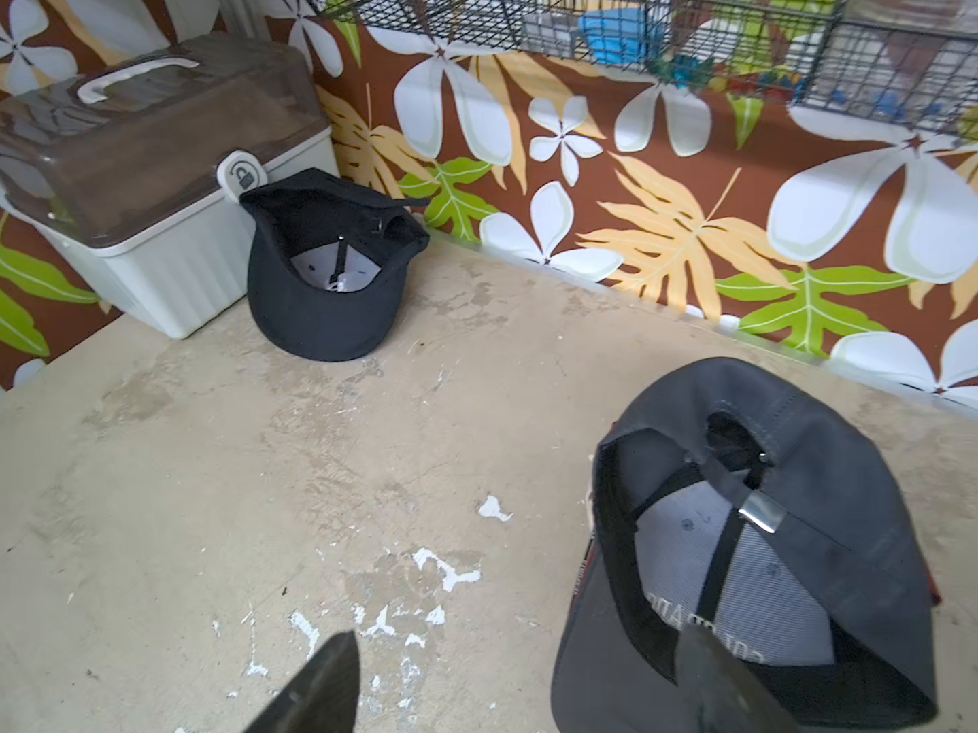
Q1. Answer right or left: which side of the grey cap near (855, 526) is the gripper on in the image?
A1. Left

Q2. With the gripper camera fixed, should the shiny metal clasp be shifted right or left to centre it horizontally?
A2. Left

